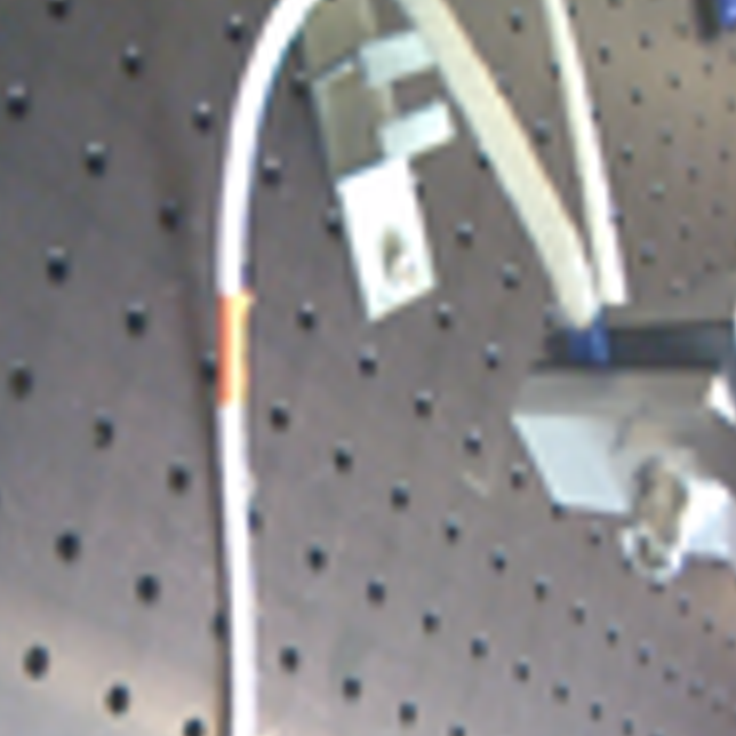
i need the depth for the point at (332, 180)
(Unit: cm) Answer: 25.7 cm
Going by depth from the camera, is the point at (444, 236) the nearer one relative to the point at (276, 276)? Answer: no
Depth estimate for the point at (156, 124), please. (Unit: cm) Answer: 22.5 cm
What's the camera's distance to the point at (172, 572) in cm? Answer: 22.1 cm
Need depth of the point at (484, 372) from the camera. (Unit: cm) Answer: 29.0 cm
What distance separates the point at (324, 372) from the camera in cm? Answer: 25.3 cm
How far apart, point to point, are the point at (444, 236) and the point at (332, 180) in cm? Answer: 4.6 cm
